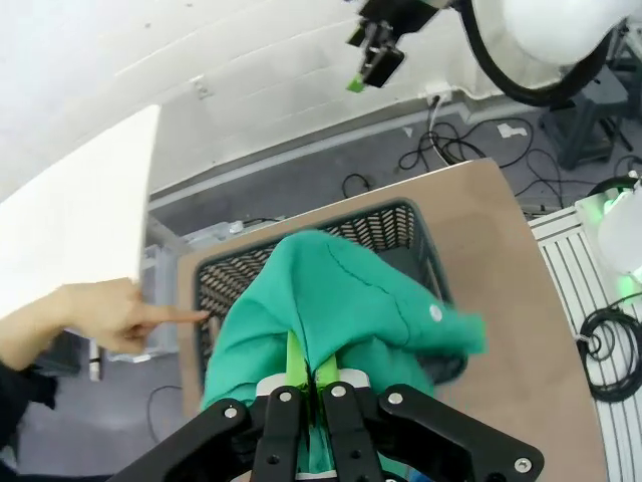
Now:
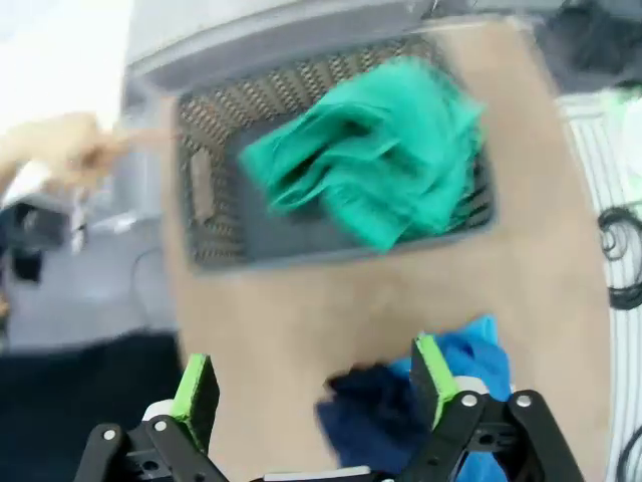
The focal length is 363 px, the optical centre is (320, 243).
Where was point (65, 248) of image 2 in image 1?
[82, 376]
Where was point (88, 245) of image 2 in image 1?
[105, 375]
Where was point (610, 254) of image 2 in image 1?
[598, 355]
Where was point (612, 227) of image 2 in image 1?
[597, 330]
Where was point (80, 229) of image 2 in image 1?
[97, 358]
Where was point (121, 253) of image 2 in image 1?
[137, 385]
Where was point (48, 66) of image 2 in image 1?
[72, 207]
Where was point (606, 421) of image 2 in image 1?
out of view
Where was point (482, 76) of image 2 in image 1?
[458, 223]
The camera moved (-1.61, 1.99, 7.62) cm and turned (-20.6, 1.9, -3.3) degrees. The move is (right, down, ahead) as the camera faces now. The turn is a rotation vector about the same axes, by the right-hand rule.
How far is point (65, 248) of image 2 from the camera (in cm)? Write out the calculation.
In image 1: (82, 376)
Lens distortion: too large to triangulate
Depth ≈ 168.4 cm
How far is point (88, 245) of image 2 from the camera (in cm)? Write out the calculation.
In image 1: (105, 375)
Lens distortion: too large to triangulate
Depth ≈ 164.3 cm
